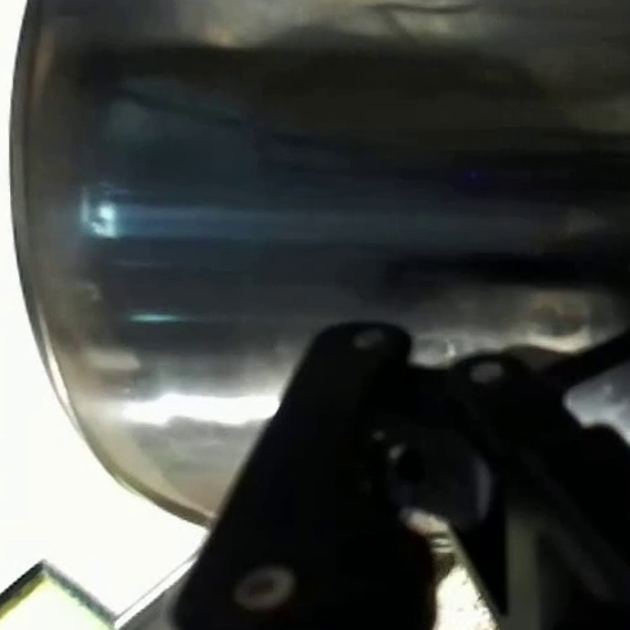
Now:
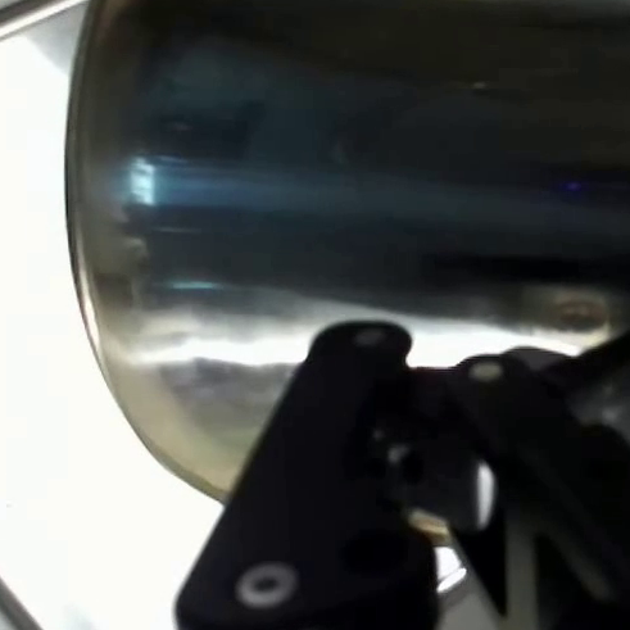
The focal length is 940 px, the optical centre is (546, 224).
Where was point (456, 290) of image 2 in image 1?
moved
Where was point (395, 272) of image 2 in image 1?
moved
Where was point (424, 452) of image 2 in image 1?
on the gripper
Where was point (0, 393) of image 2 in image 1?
out of view
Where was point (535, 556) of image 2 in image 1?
on the gripper
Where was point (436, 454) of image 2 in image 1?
on the gripper
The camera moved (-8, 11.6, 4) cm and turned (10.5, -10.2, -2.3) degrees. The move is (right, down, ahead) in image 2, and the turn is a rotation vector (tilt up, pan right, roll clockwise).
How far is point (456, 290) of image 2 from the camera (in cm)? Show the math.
Same point in image 1: it moved, so can't triangulate
Estimated depth ≈ 14.1 cm
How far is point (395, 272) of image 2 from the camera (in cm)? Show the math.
Same point in image 1: it moved, so can't triangulate
Estimated depth ≈ 14.1 cm
